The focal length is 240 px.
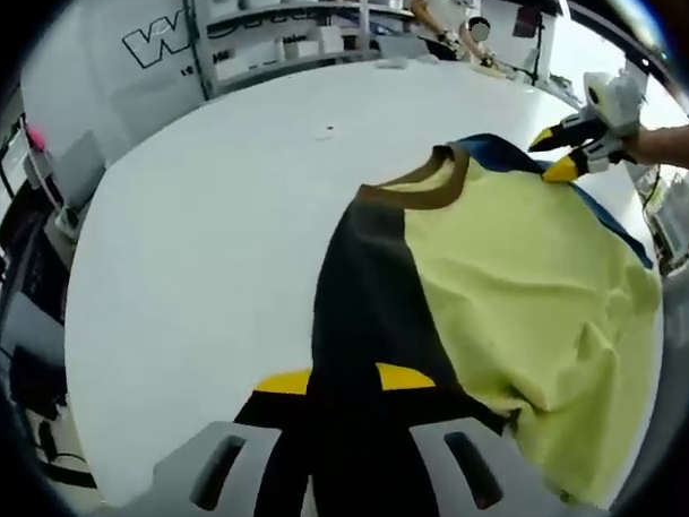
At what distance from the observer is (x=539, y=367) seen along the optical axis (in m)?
0.106

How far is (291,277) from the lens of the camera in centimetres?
16.7

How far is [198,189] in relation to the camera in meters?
0.250

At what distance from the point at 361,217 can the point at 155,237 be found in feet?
0.741

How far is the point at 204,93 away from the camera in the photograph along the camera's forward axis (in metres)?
1.564

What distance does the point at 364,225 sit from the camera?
175mm

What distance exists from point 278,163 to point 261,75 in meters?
2.236

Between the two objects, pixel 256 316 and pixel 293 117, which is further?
pixel 293 117

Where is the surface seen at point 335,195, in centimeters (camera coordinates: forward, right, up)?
(21.7, -0.8, 5.8)

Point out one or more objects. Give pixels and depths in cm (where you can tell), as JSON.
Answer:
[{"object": "brown collar", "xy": [428, 190], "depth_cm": 19.9}, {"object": "white table", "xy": [208, 235], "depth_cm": 19.9}, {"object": "person", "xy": [456, 15]}]

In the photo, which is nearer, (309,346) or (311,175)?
(309,346)

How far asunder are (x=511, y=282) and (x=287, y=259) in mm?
170

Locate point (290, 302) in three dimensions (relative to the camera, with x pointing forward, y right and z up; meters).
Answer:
(0.156, -0.036, -0.029)

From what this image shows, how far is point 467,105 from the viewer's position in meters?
0.398

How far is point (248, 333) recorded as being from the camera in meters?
0.144

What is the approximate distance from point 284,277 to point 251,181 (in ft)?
0.454

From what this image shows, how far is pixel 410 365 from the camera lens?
0.112m

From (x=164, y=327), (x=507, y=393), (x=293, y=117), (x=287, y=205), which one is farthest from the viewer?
(x=293, y=117)
